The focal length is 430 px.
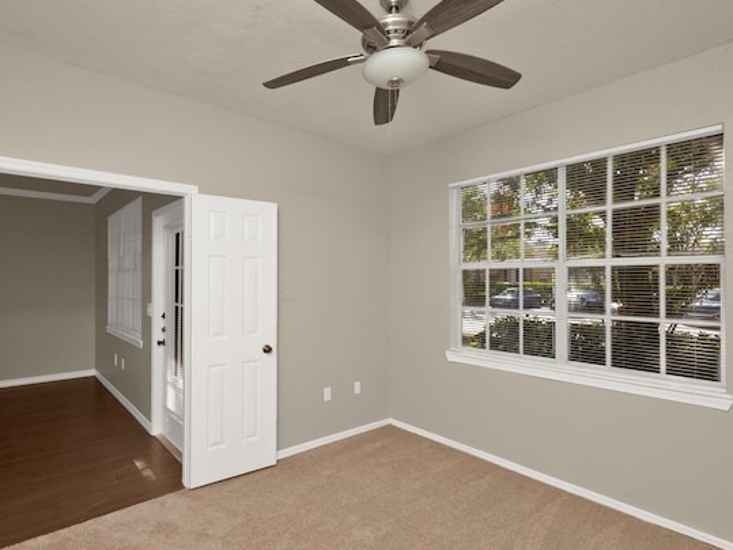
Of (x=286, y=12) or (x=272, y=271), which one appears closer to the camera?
(x=286, y=12)

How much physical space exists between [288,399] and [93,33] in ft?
9.39

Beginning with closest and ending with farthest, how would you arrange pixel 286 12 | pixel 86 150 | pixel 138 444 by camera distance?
pixel 286 12 → pixel 86 150 → pixel 138 444

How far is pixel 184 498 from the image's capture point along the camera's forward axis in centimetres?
285

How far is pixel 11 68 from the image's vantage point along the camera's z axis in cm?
236

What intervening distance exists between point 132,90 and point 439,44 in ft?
6.62

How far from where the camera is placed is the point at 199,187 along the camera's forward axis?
10.2 feet

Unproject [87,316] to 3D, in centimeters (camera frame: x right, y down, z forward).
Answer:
(-429, 63, 644)

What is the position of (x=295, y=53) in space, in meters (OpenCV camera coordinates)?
(-0.41, -1.29, 2.46)

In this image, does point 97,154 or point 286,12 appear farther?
point 97,154

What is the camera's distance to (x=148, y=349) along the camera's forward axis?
13.6ft

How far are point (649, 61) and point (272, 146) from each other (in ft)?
8.69

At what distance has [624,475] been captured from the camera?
283cm

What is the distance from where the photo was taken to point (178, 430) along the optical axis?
3.69 m

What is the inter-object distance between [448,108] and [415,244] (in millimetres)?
1347

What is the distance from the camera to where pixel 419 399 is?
13.6 ft

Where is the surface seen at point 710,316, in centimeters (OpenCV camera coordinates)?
(202, 24, 260)

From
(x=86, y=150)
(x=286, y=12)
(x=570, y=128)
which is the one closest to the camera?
(x=286, y=12)

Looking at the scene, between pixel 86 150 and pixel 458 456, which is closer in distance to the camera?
pixel 86 150

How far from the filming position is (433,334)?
4.01m

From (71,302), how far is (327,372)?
15.7 ft

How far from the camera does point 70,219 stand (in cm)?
635

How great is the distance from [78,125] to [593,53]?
3.12m
